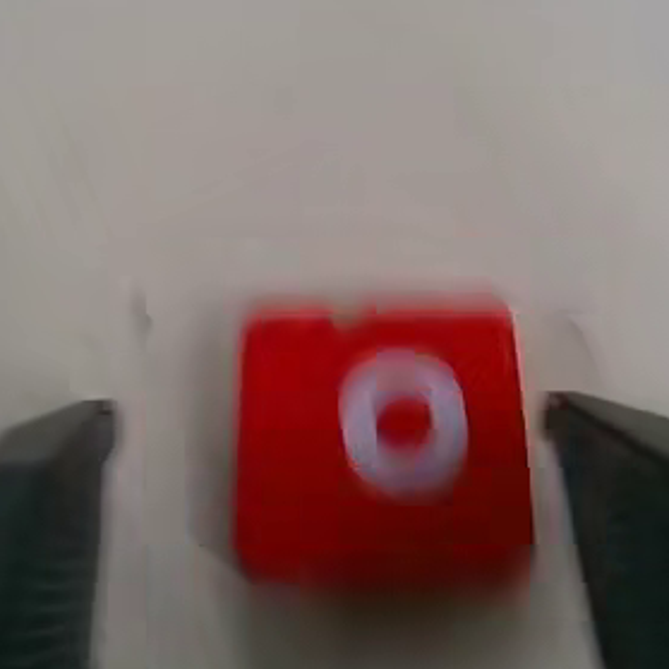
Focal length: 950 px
Prompt: Let me know the depth of the red block.
Response: 111 mm

Prompt: Would a ruler show the red block as wider than 16 mm?
Response: Yes

